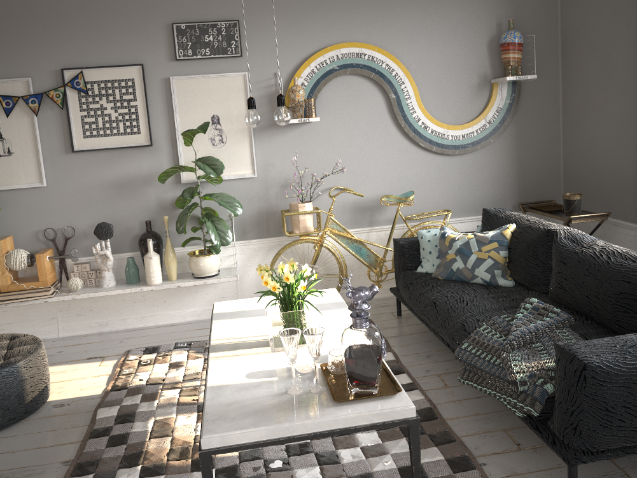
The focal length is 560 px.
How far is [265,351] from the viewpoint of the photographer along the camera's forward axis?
2480mm

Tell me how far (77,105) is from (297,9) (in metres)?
1.78

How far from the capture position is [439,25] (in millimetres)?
4390

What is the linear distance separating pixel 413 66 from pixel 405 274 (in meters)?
1.70

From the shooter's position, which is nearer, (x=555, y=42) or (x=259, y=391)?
(x=259, y=391)

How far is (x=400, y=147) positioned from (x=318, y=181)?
0.78 m

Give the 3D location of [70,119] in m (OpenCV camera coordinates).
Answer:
(-1.82, -0.88, 4.08)

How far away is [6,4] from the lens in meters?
3.89

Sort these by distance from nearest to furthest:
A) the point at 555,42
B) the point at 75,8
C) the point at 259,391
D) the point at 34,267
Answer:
the point at 259,391, the point at 75,8, the point at 34,267, the point at 555,42

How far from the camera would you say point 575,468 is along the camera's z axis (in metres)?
2.13

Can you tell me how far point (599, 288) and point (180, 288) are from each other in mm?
3014

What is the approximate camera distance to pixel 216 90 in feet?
13.8

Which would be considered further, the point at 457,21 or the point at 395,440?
the point at 457,21

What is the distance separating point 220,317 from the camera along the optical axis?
295 cm

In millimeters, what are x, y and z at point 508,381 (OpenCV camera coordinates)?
(778, 581, 2350)

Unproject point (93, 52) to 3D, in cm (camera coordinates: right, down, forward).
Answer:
(-165, -136, 404)

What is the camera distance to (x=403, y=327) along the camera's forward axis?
4.02m

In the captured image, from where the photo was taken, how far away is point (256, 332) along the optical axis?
271 centimetres

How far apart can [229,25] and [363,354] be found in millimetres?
3051

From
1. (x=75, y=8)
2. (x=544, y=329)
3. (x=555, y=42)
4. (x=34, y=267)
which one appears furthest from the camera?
(x=555, y=42)

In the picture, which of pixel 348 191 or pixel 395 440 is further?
pixel 348 191

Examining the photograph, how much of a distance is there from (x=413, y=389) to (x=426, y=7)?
9.65ft

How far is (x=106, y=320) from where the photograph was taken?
442cm
